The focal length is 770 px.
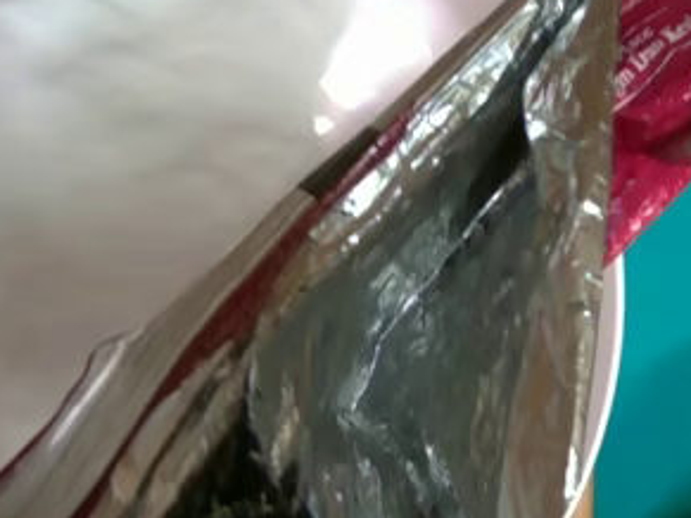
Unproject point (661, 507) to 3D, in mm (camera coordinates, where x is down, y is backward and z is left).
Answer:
(63, -182, -80)

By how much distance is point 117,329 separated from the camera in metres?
0.160

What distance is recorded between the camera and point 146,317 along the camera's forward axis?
0.160m

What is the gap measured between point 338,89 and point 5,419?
89 mm

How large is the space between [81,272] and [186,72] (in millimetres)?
42

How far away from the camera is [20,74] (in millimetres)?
153

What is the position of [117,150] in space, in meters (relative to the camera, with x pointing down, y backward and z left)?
(-0.020, -0.157, 0.041)

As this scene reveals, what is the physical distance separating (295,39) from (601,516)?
0.130m

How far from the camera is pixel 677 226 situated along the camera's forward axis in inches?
6.91

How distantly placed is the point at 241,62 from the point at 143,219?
0.035m

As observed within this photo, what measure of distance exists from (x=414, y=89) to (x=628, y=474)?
0.107 m

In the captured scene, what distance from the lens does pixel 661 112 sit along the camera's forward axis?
0.129 m

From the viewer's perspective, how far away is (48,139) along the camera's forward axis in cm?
15.5

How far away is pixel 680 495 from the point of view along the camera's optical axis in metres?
0.182

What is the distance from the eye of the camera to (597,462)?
0.179m

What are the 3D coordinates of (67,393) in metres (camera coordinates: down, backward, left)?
(0.026, -0.160, 0.052)

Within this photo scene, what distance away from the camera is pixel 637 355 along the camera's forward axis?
0.582 ft

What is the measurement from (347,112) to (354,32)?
0.61 inches
